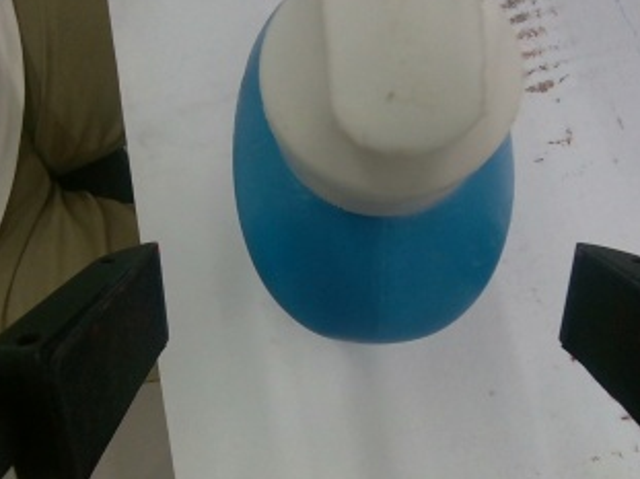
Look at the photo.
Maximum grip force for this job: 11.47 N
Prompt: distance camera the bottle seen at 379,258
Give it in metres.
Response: roughly 0.070m

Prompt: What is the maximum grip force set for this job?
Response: 11.47 N

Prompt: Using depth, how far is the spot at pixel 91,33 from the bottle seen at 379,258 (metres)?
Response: roughly 0.424m

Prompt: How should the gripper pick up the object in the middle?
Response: Close gently on both sides of it.

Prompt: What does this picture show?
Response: A blue container with a white cap is on a scuffed white surface between two dark gripper jaws, with someone's tan trousers visible at the left.

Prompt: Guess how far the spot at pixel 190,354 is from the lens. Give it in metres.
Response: roughly 0.235m

